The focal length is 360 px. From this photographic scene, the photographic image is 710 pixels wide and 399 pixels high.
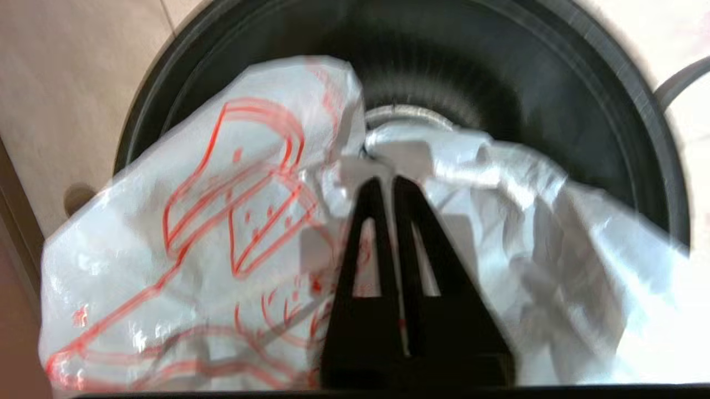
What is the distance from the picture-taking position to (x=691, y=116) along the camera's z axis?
0.355 meters

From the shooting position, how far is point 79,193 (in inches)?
18.67

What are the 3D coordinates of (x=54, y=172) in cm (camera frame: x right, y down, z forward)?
(-39.7, -4.5, 47.8)

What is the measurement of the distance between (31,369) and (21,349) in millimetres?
27

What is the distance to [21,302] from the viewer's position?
0.457 m

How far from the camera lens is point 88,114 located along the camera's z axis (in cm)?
46.4

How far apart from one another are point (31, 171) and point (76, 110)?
0.109 meters

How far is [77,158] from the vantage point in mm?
472

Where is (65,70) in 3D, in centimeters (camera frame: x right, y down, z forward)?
(-37.0, -17.5, 46.2)

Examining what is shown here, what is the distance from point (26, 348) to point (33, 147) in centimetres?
25.8

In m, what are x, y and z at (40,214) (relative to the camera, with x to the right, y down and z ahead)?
(-0.426, 0.012, 0.490)

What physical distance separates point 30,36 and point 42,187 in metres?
0.195

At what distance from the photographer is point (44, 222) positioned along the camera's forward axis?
0.490 m

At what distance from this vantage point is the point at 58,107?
0.469 metres

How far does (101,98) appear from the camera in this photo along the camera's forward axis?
46.0 centimetres

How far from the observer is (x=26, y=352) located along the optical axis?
44.1 cm

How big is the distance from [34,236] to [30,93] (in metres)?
0.191
